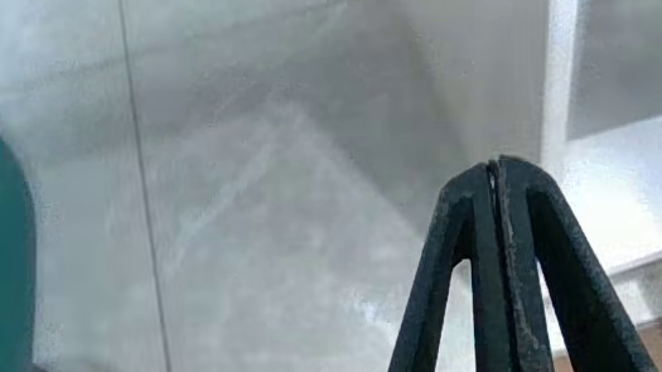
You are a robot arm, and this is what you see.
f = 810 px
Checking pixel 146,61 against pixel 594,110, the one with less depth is pixel 594,110.
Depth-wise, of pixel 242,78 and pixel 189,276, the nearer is pixel 189,276.
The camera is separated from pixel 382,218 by 0.93m.
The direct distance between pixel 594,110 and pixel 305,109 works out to 0.38m.
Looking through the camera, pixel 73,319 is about 0.92m away.
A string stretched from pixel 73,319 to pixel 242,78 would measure 0.38m.
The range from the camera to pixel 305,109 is 1.05m.
